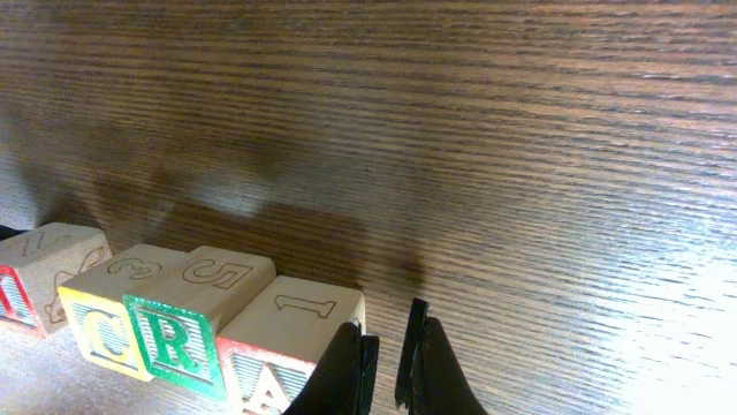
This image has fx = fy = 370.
**Question:** Depth to the block at 282,334, please. Measure in cm.
**Answer:** 9.5

**Question:** How far does point 85,164 lie from the point of view of this shot (cm)?
**Answer:** 13.5

**Question:** how far apart the block at 282,334 and point 518,34
Measure in cm.
**Answer:** 8.8

**Question:** What distance separates point 432,205 from the camera (cm)?
**Answer:** 9.5

**Question:** how far point 533,264 from point 393,238
Measure in cm.
**Answer:** 3.6

**Question:** Say the depth of point 533,264. Measure in cm.
**Answer:** 9.1

**Question:** closer to camera: point 518,34 or point 222,29?
**Answer:** point 518,34

**Question:** Estimate the camera's range to point 402,281. Measure in cm.
**Answer:** 10.6

